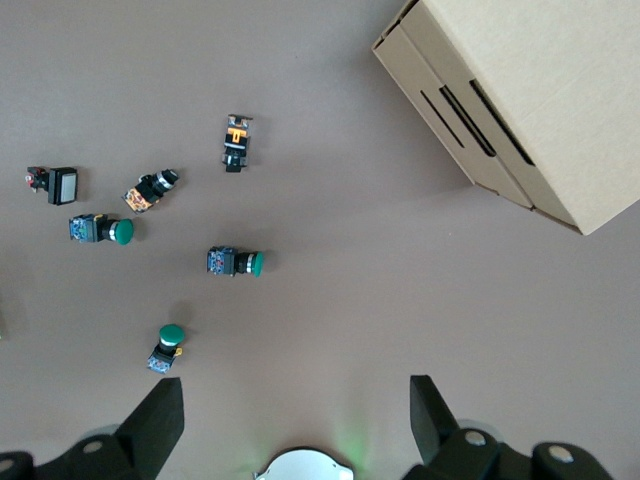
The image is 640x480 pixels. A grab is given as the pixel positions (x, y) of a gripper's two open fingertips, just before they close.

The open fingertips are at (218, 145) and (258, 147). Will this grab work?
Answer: Yes

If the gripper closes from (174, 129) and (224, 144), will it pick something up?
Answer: No

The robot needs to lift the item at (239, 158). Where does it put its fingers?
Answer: [[220, 141], [255, 148]]

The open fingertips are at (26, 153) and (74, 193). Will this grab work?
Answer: No

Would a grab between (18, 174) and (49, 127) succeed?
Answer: No

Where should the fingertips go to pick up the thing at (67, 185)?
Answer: [[59, 212], [60, 152]]

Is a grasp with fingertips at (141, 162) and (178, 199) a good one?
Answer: Yes

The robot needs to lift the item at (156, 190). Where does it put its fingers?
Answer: [[138, 171], [168, 202]]

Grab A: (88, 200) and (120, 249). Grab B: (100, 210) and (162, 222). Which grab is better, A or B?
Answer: A

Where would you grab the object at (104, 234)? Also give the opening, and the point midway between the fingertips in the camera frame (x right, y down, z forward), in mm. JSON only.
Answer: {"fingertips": [[103, 208], [106, 244]], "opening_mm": 55, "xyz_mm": [-322, -22, 571]}

